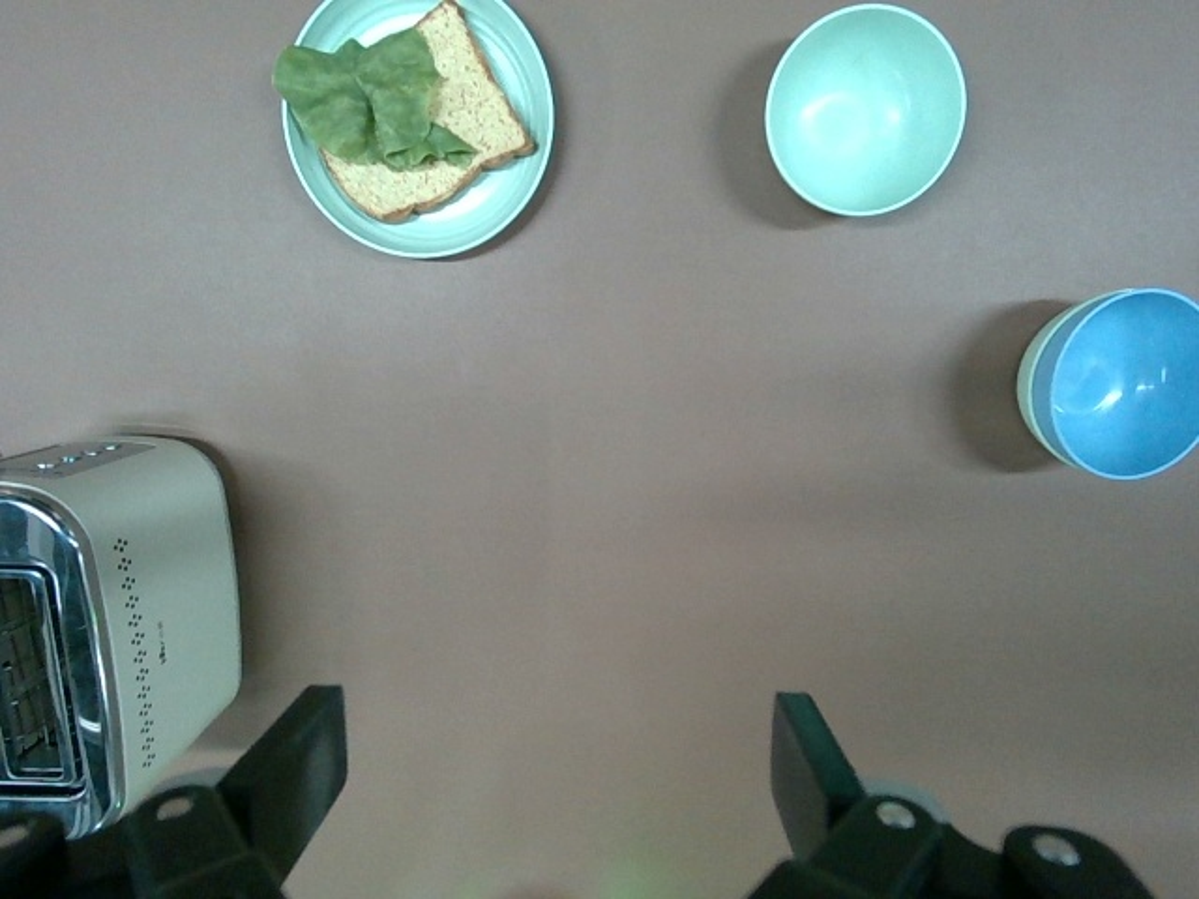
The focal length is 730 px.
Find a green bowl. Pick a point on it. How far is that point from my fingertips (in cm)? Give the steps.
Where the fingertips would meet: pixel (559, 732), depth ≈ 16.4 cm
Green bowl: pixel (868, 88), depth ≈ 52.1 cm
Ahead = object depth − fingertip depth = 52.1 − 16.4 = 35.7 cm
Right of the fingertips ≈ 20.1 cm
Down from the fingertips ≈ -32.9 cm
Total distance = √(ahead² + right² + down²) = √(35.7² + 20.1² + (-32.9)²) = 52.5 cm
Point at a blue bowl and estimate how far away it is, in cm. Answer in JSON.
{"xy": [1110, 373], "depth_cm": 55.0}
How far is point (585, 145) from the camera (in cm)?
54.7
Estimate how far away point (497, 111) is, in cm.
52.4
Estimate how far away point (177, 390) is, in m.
0.594
